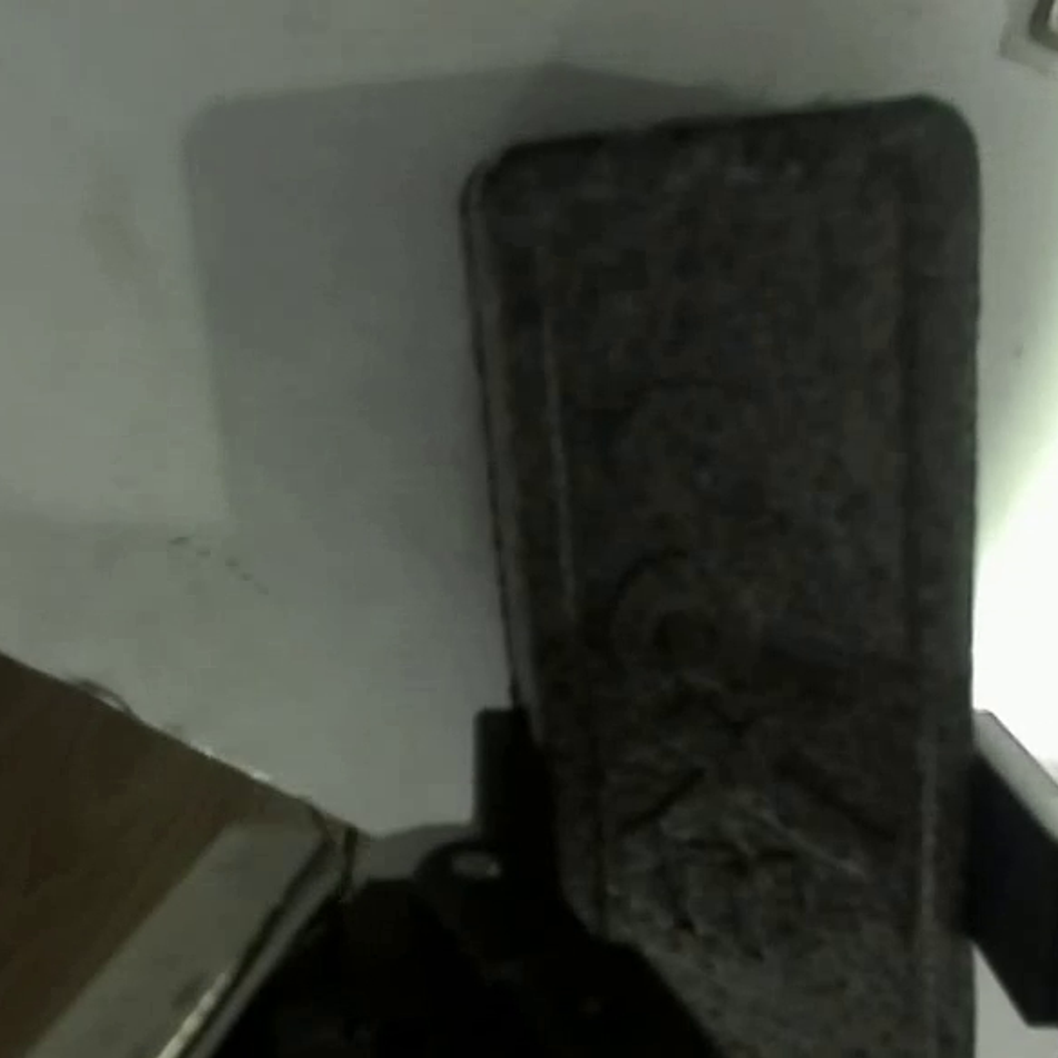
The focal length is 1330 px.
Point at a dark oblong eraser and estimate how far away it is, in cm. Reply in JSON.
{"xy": [721, 265], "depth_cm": 13.9}
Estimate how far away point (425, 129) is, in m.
0.169
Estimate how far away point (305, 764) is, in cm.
18.6
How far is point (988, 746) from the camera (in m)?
0.153
